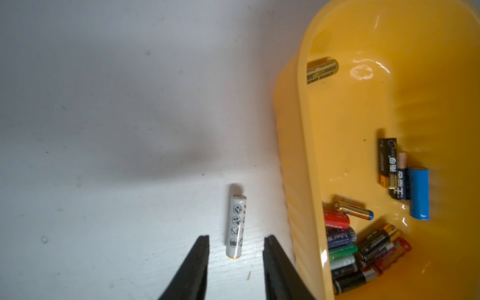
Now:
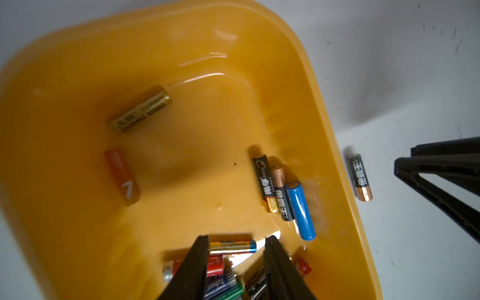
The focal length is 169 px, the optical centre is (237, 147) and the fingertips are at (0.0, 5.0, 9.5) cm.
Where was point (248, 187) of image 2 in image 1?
[369, 162]
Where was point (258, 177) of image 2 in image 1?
[381, 155]
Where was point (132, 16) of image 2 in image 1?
out of view
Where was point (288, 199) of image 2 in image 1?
[407, 180]
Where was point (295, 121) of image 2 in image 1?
[445, 111]
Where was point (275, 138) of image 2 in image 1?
[403, 126]
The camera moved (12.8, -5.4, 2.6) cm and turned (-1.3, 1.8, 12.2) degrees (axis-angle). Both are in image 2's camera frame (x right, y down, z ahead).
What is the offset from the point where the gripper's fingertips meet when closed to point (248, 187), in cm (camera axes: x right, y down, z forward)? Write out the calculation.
Same point in image 1: (369, 162)
Lens distortion: small
Corrected for the turn = (369, 162) rotated by (1.3, -1.8, -12.2) degrees = (360, 131)
Shift in x = 360 - 248 = 112 px
Pixels from centre = 360 - 237 = 123 px
Depth = (focal length · move right - pixels from centre · move ahead) / shift = (169 · 12.8 - 123 · 2.6) / 112 = (2163.2 - 319.8) / 112 = 1843.4 / 112 = 16.5 cm
Right of the camera ≈ 1.0 cm
Down from the camera ≈ 3.7 cm
From the fingertips = (right, down, depth) - fingertips = (1.0, 3.7, 16.5) - (0.0, 5.0, 9.5) = (1.0, -1.3, 7.0) cm
Between the fingers? no
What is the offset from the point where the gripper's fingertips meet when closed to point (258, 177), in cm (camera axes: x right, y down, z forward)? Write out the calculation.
Same point in image 1: (381, 155)
Lens distortion: small
Corrected for the turn = (381, 155) rotated by (1.3, -1.8, -12.2) degrees = (370, 122)
Shift in x = 370 - 258 = 112 px
Pixels from centre = 370 - 237 = 133 px
Depth = (focal length · move right - pixels from centre · move ahead) / shift = (169 · 12.8 - 133 · 2.6) / 112 = (2163.2 - 345.8) / 112 = 1817.4 / 112 = 16.2 cm
Right of the camera ≈ 2.0 cm
Down from the camera ≈ 2.7 cm
From the fingertips = (right, down, depth) - fingertips = (2.0, 2.7, 16.2) - (0.0, 5.0, 9.5) = (2.0, -2.3, 6.7) cm
Between the fingers? no
